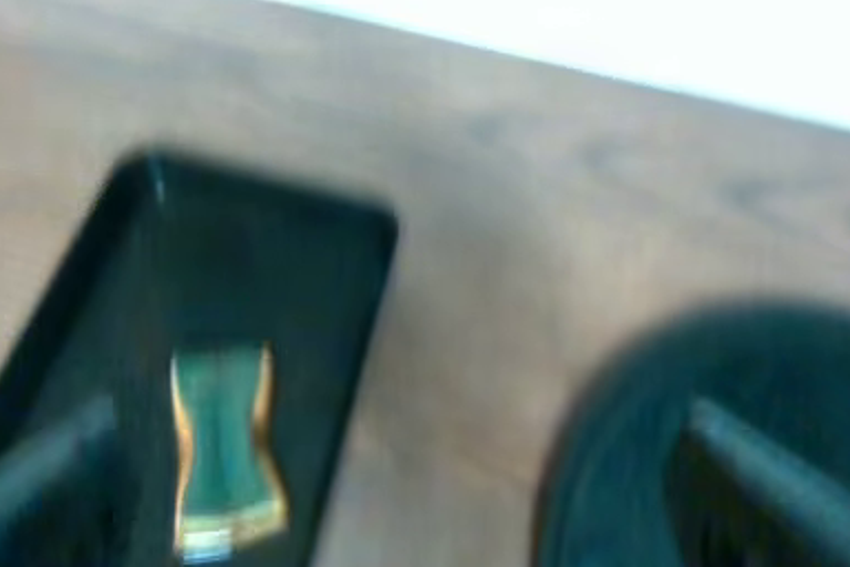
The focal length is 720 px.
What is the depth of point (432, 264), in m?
0.48
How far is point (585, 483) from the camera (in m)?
0.40
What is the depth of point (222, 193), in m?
0.49
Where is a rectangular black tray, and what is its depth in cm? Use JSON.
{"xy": [222, 255], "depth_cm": 46.8}
